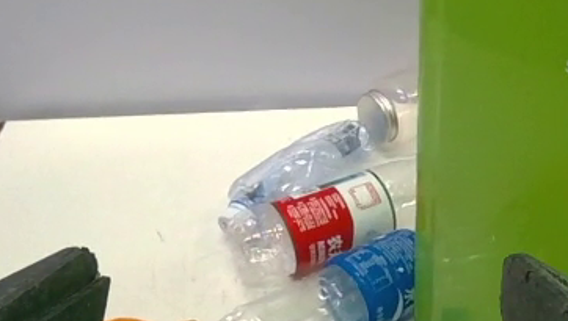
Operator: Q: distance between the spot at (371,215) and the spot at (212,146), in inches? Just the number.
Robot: 8.9
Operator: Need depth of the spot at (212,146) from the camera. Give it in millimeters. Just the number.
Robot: 708
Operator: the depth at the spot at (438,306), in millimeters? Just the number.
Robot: 392
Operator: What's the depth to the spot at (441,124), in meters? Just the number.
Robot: 0.308
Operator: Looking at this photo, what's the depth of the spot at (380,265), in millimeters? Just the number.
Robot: 481
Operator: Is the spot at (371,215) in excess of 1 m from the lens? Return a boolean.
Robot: false
